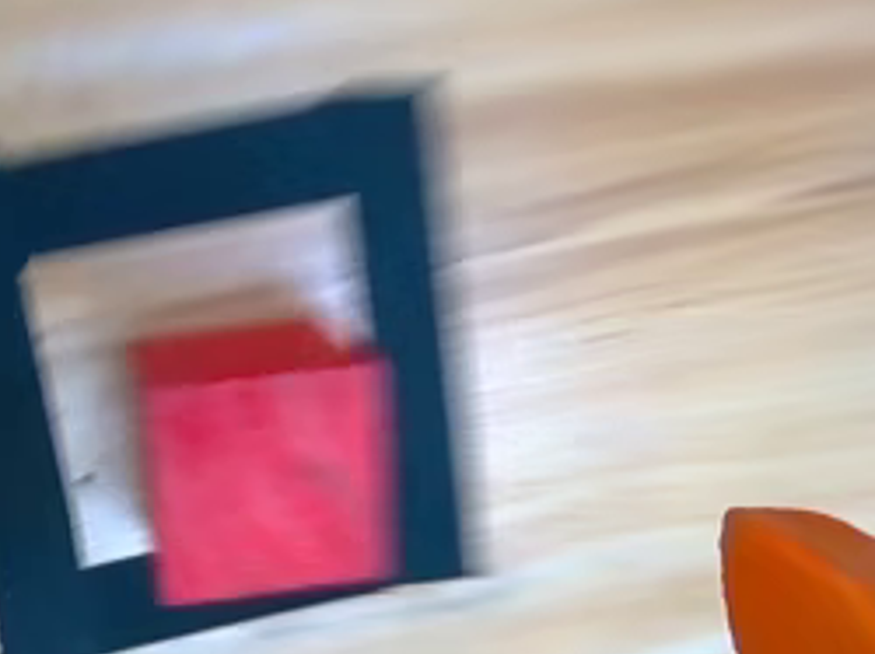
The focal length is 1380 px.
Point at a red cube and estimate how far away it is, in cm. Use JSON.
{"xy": [264, 417], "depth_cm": 23.3}
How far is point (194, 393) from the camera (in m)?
0.230
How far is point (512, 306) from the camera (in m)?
0.275
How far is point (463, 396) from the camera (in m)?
0.280
